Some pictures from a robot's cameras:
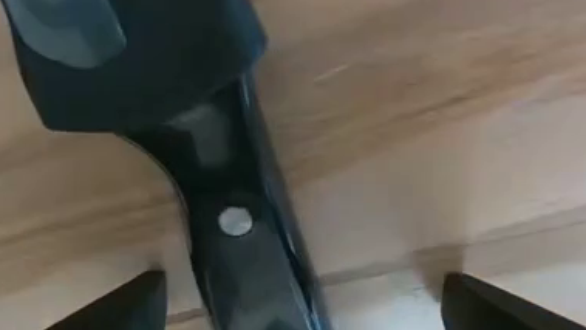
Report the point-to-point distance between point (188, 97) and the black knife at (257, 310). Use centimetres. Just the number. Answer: 4.7
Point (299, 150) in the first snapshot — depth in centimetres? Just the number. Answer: 10.2
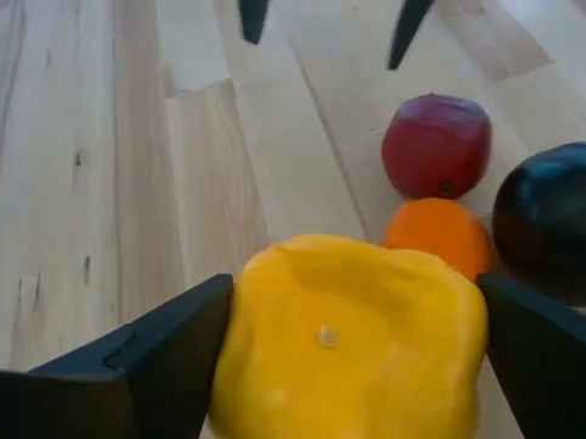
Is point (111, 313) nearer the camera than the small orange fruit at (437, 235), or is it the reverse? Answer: small orange fruit at (437, 235)
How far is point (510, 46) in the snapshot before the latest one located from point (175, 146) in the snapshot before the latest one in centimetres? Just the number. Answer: 6.4
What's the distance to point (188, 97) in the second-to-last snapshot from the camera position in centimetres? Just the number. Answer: 8.1
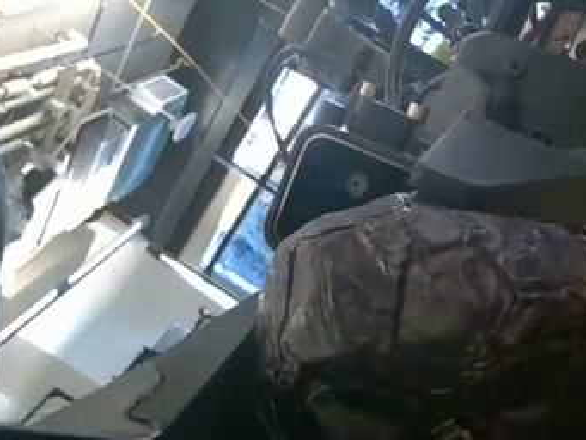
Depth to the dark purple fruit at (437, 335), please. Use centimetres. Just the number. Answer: 7.6
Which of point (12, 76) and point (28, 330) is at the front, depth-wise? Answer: point (12, 76)
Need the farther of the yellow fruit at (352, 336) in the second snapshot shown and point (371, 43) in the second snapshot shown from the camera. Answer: point (371, 43) in the second snapshot shown
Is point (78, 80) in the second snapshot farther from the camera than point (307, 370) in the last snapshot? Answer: Yep
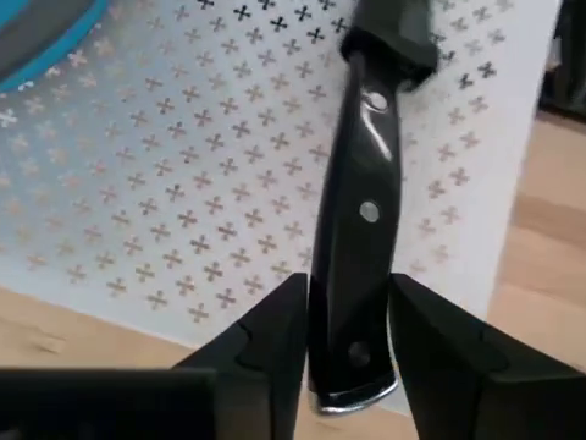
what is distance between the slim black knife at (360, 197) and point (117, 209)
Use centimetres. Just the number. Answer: 10.2
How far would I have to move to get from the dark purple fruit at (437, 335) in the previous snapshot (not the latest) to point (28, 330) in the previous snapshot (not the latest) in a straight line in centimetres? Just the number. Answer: 522.8
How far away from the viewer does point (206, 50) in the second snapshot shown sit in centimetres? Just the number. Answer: 27.7
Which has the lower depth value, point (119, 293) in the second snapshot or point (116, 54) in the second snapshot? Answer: point (119, 293) in the second snapshot
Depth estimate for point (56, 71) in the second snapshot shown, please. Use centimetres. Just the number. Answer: 30.2
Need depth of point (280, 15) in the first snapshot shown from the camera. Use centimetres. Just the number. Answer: 9.0
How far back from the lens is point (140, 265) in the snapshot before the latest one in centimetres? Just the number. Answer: 546.4
